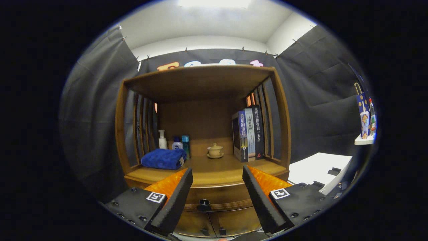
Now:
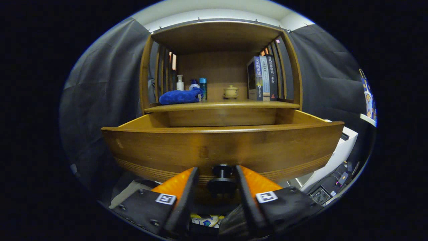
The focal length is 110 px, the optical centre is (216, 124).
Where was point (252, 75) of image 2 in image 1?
[237, 133]
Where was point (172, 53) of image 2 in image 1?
[153, 102]
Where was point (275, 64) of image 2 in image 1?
[262, 115]
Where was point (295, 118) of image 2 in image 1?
hidden
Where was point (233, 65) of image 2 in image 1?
[217, 116]
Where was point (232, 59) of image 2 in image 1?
[216, 109]
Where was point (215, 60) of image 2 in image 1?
[198, 111]
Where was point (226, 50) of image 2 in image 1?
[210, 99]
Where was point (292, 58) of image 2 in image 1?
[283, 113]
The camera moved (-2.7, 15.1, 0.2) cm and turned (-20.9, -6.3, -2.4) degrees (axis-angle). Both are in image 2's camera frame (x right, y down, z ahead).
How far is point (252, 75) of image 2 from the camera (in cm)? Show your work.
Match in image 1: (237, 133)
Lens distortion: too large to triangulate
Depth by eye ~ 48.3 cm
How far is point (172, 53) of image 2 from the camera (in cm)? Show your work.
Match in image 1: (153, 102)
Lens distortion: too large to triangulate
Depth by eye ~ 50.4 cm
